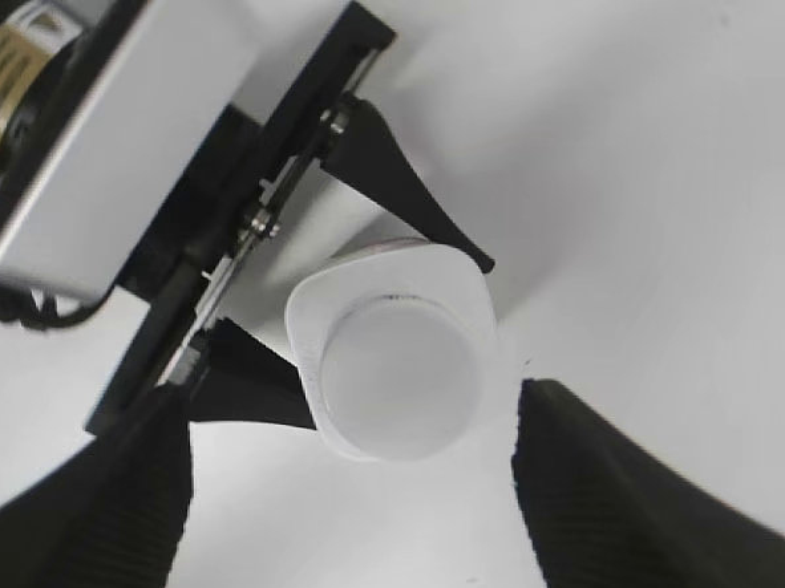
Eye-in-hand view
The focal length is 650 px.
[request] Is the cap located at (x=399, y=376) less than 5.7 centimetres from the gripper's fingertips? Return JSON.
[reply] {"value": true}
